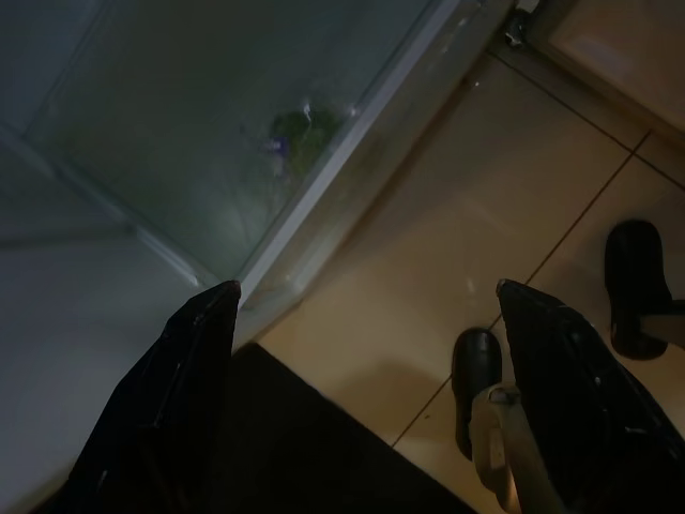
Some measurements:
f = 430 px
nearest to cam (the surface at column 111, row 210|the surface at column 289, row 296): the surface at column 111, row 210
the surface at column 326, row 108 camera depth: 21.6 inches
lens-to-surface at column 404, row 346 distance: 26.0 inches
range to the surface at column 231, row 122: 22.0 inches
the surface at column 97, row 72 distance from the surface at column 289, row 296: 14.0 inches
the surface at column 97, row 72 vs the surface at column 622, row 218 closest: the surface at column 97, row 72
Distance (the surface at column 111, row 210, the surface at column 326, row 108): 11.1 inches
